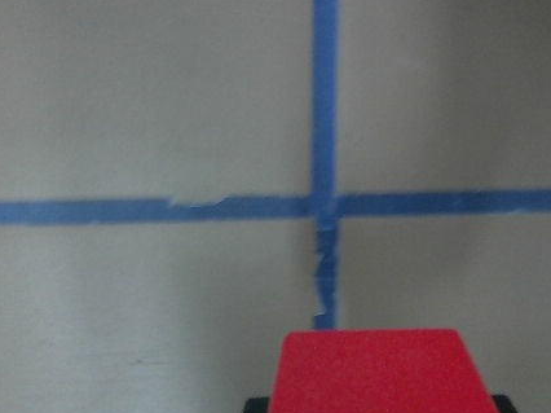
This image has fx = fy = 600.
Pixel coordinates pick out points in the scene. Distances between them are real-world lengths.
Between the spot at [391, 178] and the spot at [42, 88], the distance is 142 mm.
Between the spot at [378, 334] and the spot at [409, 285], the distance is 91 mm.
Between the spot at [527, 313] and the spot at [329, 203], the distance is 99 mm.
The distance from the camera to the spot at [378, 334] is 165 mm.
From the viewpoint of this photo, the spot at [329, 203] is 246 mm away.
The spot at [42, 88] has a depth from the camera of 242 mm.
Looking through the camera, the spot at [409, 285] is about 251 mm away.
